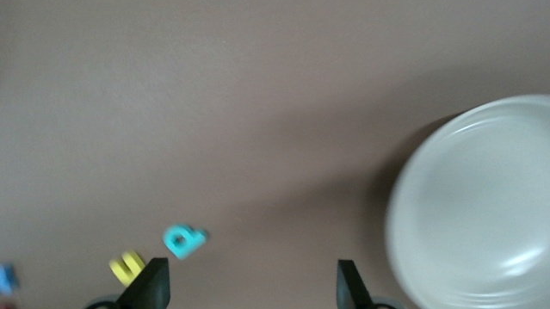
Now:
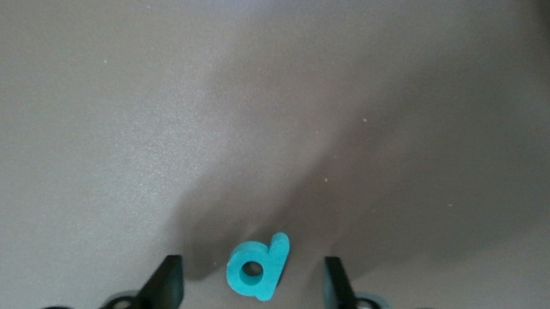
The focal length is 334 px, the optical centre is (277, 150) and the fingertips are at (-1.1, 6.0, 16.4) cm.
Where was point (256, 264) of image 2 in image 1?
[182, 238]
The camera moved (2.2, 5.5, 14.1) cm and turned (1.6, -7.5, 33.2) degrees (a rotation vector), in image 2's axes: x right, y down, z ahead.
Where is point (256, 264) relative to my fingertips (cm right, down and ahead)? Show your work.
Match in image 1: (182, 238)
Lens distortion: small
Without the rotation = (182, 238) rotated by (-1.6, 7.5, -33.2) degrees = (290, 271)
Parallax in x = 290 − 256 = 34 px
Pixels from centre = 290 − 277 = 13 px
Depth = (focal length × move right − pixels from centre × move ahead) ÷ parallax = (334 × 2.2 − 13 × 14.1) ÷ 34 = (734.8 − 183.3) ÷ 34 = 551.5 ÷ 34 = 16.2 cm
Right of the camera = (x − centre x) × depth ÷ focal length = (256 − 277) × 16.2 ÷ 334 = -1.0 cm
Down from the camera = (y − centre y) × depth ÷ focal length = (264 − 150) × 16.2 ÷ 334 = 5.5 cm
From the fingertips = (right, down, depth) − fingertips = (-1.0, 5.5, 16.2) − (-1.1, 6.0, 16.4) = (0.1, -0.5, -0.2) cm
Would closing now pinch that exact spot? yes
